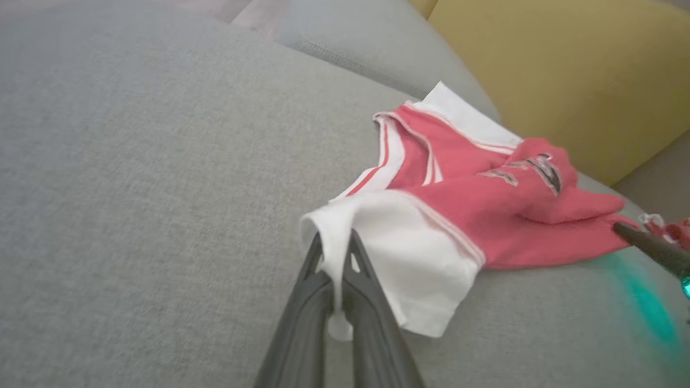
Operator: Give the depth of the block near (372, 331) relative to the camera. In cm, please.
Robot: I can't find the block in this picture.
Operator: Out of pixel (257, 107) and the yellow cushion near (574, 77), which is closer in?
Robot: pixel (257, 107)
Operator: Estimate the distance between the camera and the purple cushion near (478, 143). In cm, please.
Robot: I don't see a purple cushion.
